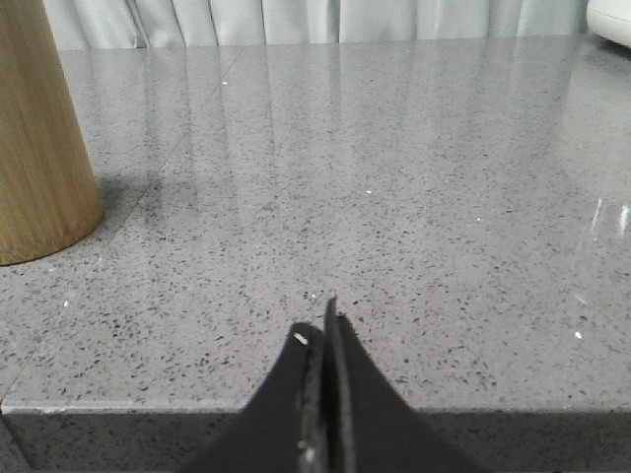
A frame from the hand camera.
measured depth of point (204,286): 9.3 inches
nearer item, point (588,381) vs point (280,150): point (588,381)
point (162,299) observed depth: 9.0 inches
